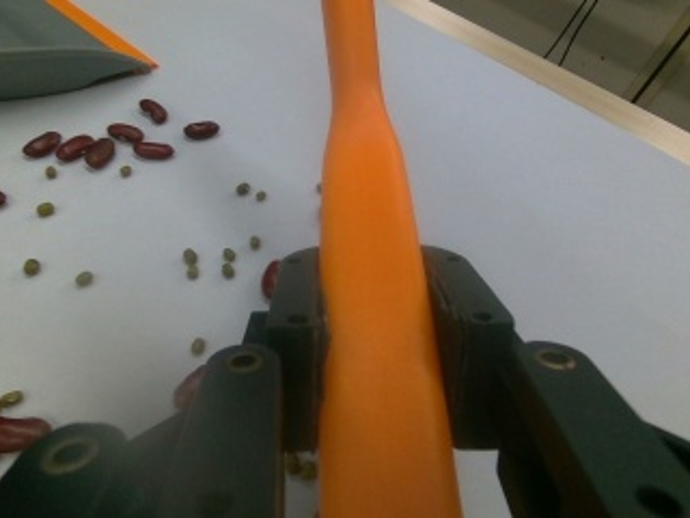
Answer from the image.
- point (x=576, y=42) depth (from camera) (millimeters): 1214
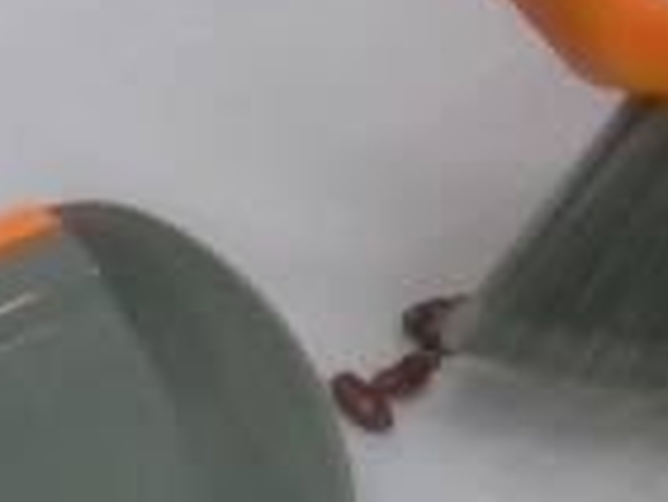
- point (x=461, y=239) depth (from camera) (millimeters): 284
